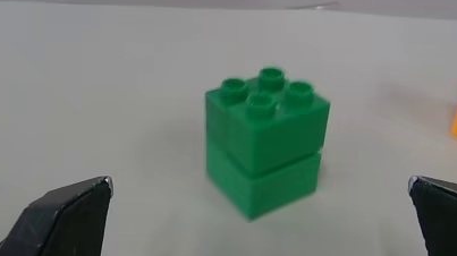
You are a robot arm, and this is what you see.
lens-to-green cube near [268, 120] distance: 14.4cm
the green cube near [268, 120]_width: 4.1cm
